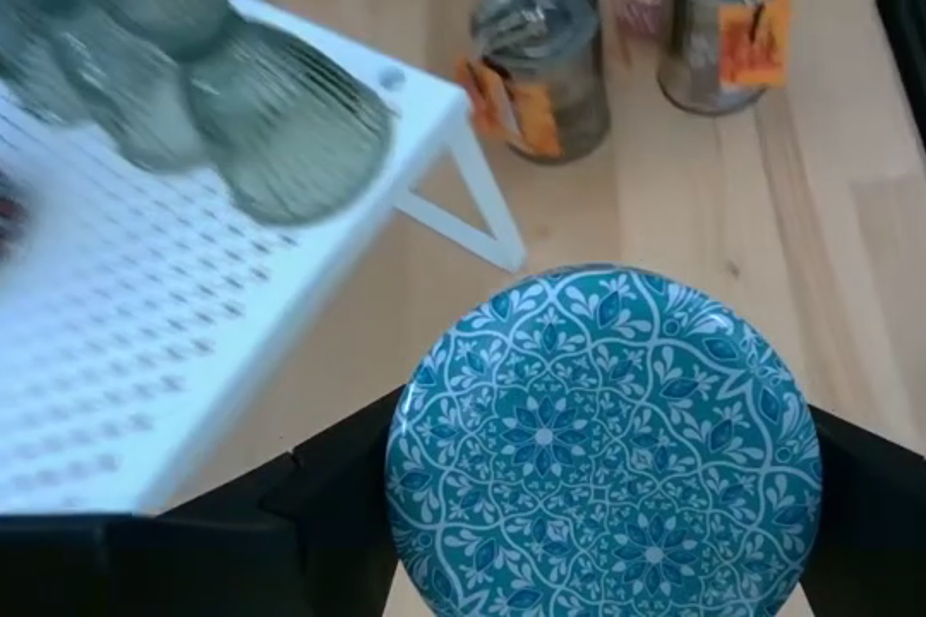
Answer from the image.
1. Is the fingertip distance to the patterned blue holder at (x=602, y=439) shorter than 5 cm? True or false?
True.
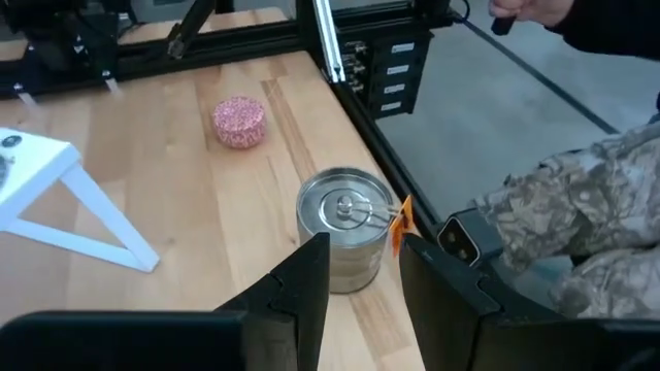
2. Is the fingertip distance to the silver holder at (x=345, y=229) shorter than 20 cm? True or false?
True.
